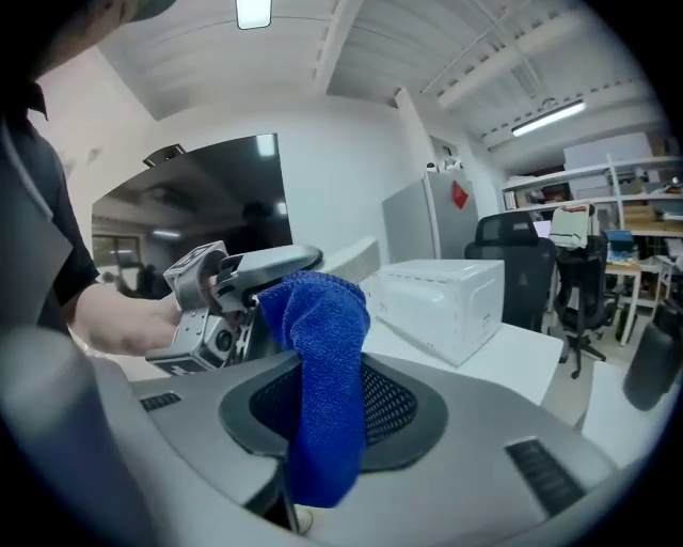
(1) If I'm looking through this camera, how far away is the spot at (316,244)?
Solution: 46.9 inches
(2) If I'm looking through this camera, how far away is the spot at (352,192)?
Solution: 49.3 inches
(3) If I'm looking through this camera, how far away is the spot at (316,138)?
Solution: 44.6 inches
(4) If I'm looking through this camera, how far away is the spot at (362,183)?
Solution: 50.1 inches
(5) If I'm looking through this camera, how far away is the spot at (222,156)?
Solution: 20.9 inches
